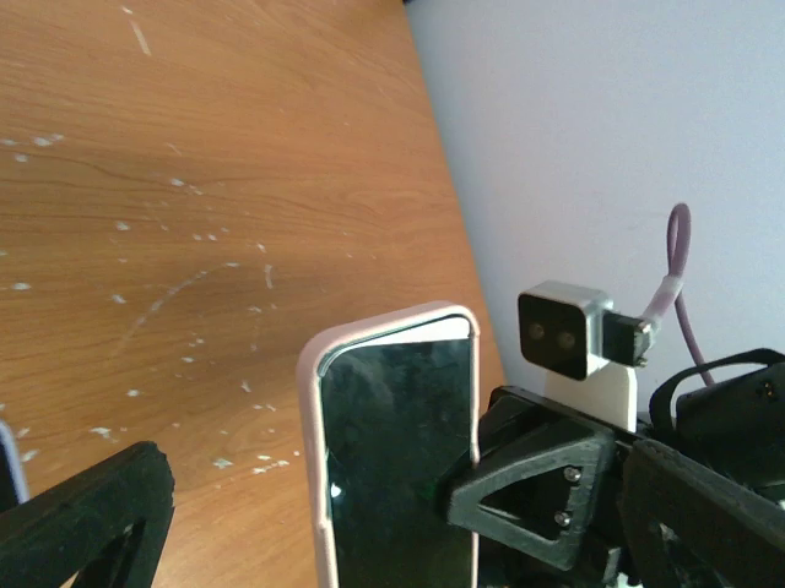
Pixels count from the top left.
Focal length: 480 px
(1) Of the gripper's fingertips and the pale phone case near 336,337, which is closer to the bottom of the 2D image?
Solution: the gripper's fingertips
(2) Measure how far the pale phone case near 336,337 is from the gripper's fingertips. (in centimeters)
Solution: roughly 6.1 cm
